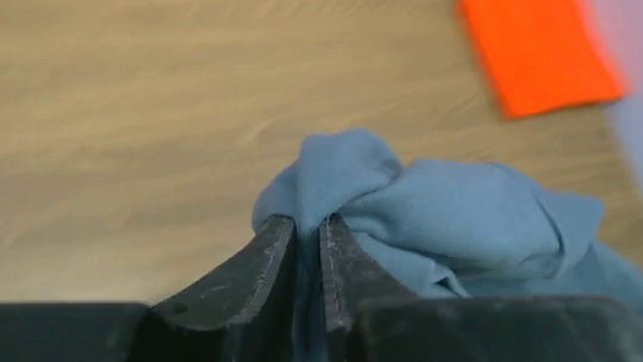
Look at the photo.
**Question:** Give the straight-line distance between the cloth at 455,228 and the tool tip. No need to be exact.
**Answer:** roughly 49 millimetres

